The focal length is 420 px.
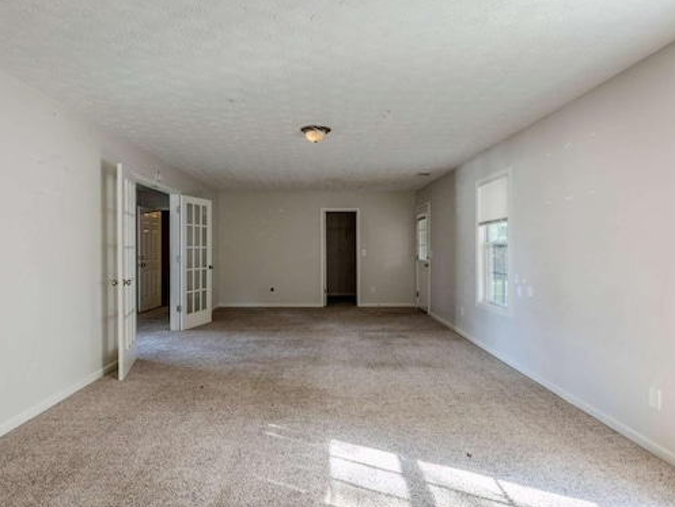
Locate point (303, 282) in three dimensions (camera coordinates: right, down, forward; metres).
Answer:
(-0.70, 0.58, 8.47)

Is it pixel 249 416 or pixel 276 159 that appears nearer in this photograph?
pixel 249 416

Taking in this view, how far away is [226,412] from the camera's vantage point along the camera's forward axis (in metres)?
3.01

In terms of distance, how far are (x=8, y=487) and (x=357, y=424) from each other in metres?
1.94

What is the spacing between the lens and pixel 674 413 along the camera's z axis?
2.36 meters

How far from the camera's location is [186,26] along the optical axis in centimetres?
213

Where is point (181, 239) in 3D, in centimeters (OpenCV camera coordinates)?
(-224, -19, 594)

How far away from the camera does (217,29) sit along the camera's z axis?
216cm

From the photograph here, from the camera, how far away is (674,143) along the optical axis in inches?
93.6

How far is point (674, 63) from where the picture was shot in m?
2.39

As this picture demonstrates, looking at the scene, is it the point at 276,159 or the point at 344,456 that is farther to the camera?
the point at 276,159

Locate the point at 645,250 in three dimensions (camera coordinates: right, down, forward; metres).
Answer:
(1.83, -0.02, 2.57)

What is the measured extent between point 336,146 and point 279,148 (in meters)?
0.65

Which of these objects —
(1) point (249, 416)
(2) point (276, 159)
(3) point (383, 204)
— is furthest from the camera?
(3) point (383, 204)

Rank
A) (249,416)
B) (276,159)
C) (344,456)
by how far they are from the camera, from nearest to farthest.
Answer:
(344,456), (249,416), (276,159)

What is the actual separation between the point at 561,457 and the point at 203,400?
8.07ft

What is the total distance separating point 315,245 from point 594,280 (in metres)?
5.86

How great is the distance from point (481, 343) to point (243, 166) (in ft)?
12.5

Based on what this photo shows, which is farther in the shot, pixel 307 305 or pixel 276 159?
pixel 307 305

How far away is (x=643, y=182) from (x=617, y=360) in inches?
44.8

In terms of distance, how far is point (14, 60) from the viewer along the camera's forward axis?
8.10 feet

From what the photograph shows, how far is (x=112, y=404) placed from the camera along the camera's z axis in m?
3.10

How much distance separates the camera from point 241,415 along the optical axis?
2963mm
